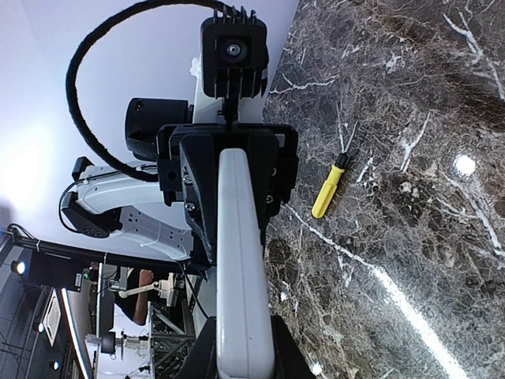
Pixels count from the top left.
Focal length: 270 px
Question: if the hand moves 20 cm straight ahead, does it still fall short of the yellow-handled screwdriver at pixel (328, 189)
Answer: Yes.

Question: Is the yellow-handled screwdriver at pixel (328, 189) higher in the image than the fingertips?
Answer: Yes.

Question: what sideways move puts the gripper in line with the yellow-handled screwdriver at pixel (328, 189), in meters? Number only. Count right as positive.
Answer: 0.11

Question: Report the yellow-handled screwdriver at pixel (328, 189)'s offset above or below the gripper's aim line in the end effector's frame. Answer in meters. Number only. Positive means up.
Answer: -0.07

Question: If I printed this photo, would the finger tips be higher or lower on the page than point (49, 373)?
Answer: Higher.

